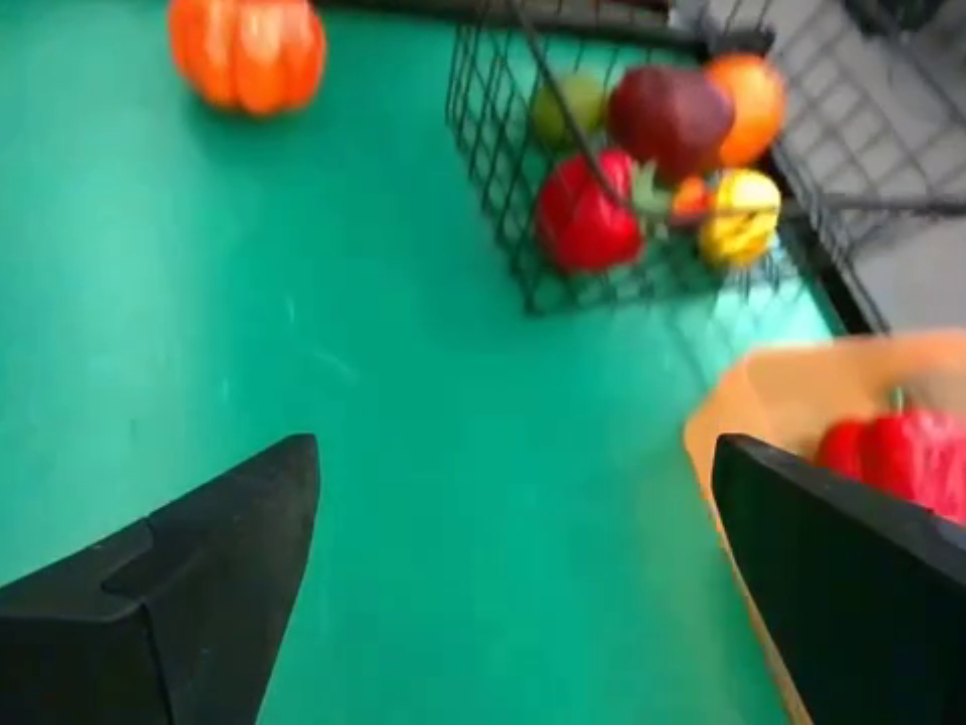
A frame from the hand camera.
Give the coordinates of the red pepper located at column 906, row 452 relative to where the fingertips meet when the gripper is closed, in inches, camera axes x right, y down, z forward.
[8.2, 1.1, 8.5]
